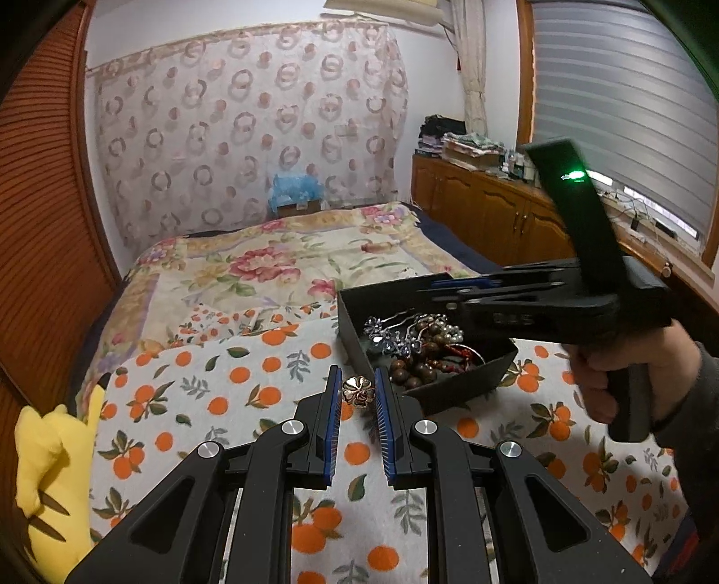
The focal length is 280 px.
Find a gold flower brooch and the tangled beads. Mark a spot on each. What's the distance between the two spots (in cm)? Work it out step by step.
Gold flower brooch: pixel (357, 389), depth ≈ 12.5 cm
Tangled beads: pixel (415, 366), depth ≈ 24.1 cm
Difference in the image plane ≈ 5.4 cm
Depth difference = 24.1 - 12.5 = 11.6 cm
Total distance = sqrt(difference in the image plane^2 + depth difference^2) = sqrt(5.4^2 + 11.6^2) = 12.8 cm
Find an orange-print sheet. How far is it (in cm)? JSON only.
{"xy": [215, 387], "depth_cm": 24.0}
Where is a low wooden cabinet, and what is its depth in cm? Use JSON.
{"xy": [485, 207], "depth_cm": 150.0}
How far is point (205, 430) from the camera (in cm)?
20.1
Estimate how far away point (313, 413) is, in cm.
9.0
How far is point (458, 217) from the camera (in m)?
1.77
